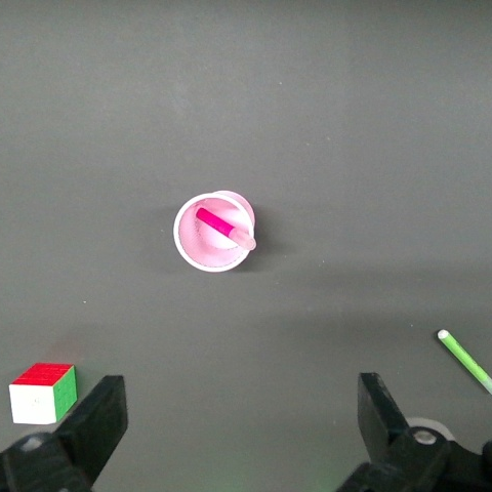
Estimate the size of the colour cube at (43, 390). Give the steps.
Real size ≈ 8.6 cm
Edge pixels: (43, 363), (43, 424)
Size in pixels = 424 - 363 = 61 px
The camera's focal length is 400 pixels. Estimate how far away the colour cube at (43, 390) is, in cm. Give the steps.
Distance = focal length × real size / size in pixels = 400 × 8.6 / 61 = 56.4 cm
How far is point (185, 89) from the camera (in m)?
0.506
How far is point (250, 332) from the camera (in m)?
0.575
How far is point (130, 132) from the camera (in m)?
0.519
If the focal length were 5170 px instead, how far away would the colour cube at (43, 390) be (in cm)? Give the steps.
Distance = focal length × real size / size in pixels = 5170 × 8.6 / 61 = 728.9 cm
